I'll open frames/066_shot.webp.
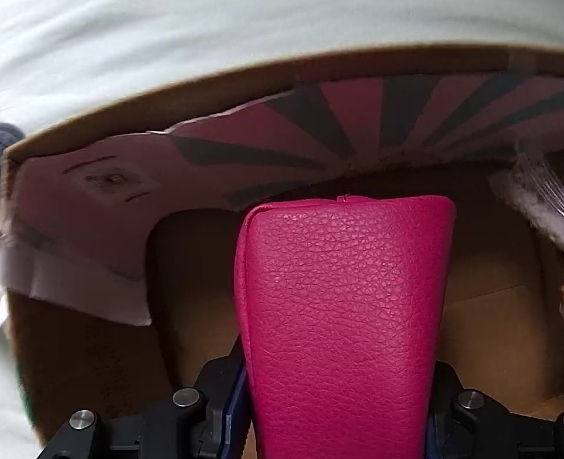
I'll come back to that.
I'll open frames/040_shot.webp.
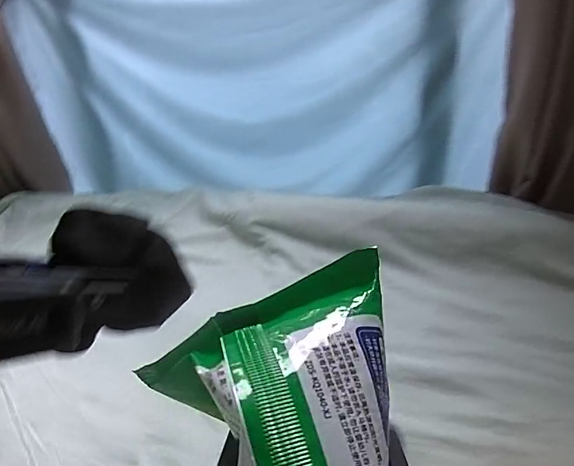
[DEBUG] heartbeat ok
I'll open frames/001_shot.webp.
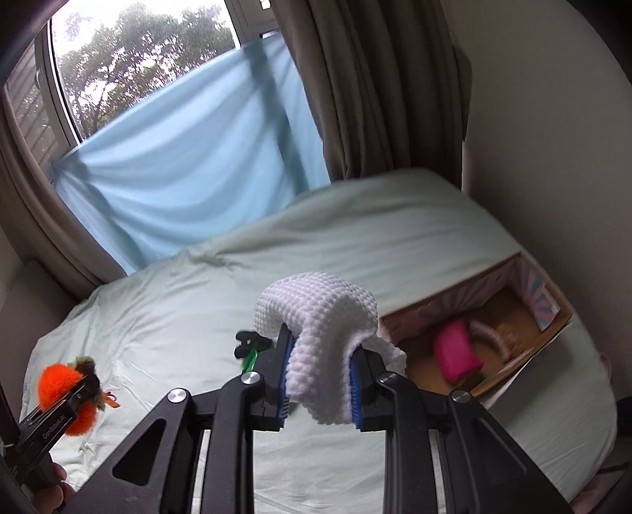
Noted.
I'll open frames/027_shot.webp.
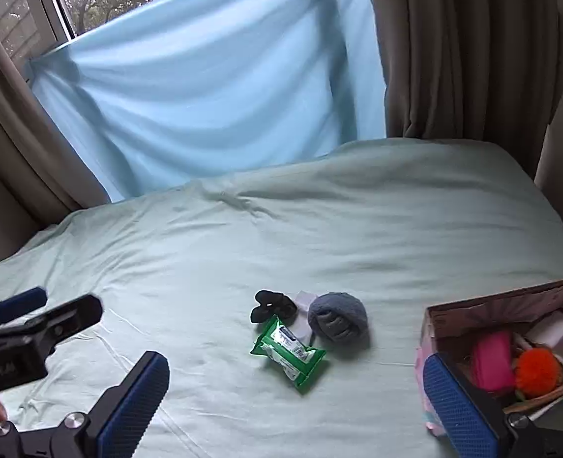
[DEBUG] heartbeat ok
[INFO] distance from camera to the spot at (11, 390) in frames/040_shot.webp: 20 inches
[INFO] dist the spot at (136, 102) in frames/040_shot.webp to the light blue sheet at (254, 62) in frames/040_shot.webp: 13 inches
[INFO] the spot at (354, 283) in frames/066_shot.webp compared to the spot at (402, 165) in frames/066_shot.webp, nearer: the spot at (354, 283) in frames/066_shot.webp
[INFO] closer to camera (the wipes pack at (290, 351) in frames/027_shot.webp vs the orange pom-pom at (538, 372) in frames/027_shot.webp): the orange pom-pom
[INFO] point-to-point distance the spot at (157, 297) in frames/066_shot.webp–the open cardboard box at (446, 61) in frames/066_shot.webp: 6 inches
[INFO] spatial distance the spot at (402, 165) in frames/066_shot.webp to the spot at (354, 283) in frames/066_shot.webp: 3 inches
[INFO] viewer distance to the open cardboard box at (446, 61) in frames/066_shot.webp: 3 inches
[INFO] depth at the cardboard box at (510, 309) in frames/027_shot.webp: 14 inches
